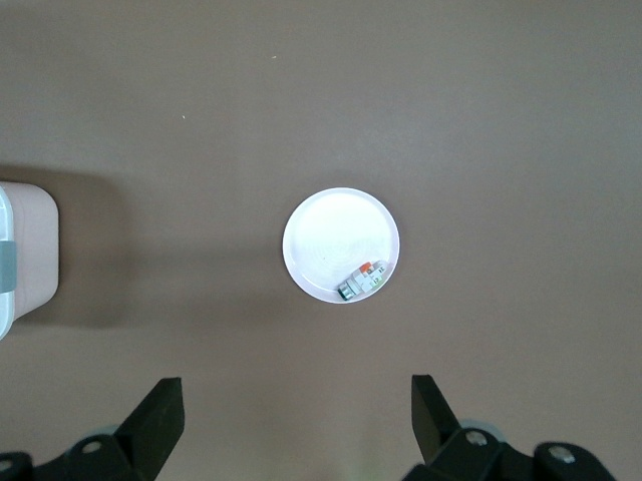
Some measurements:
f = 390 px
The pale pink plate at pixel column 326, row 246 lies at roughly 25 inches from the camera.
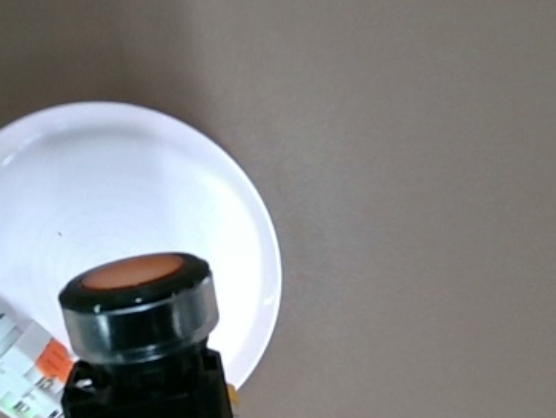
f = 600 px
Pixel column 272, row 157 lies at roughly 13 inches from the camera.
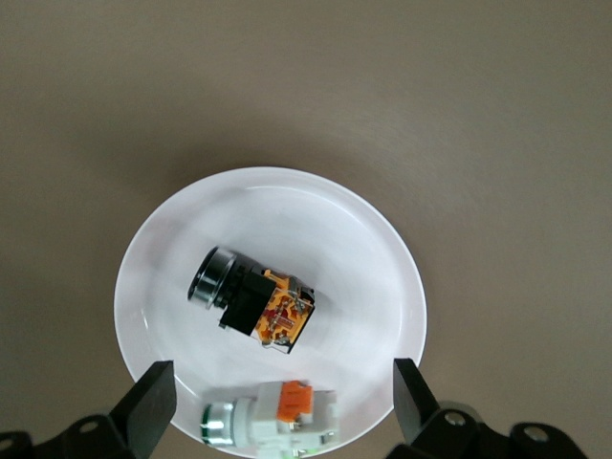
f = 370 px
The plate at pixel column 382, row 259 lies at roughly 9 inches from the camera.
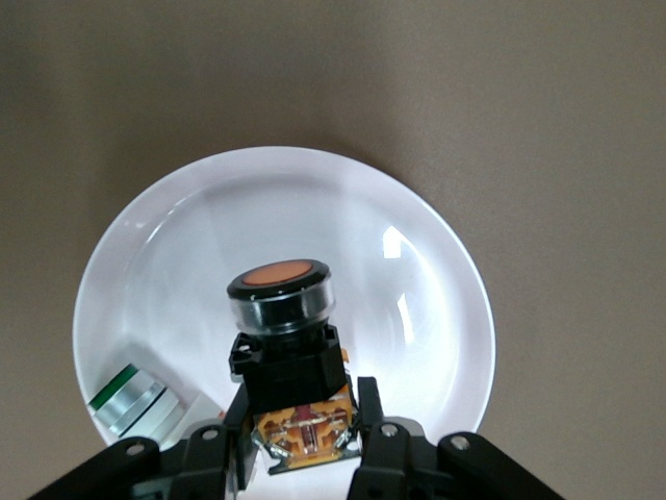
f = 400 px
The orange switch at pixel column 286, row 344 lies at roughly 5 inches from the camera.
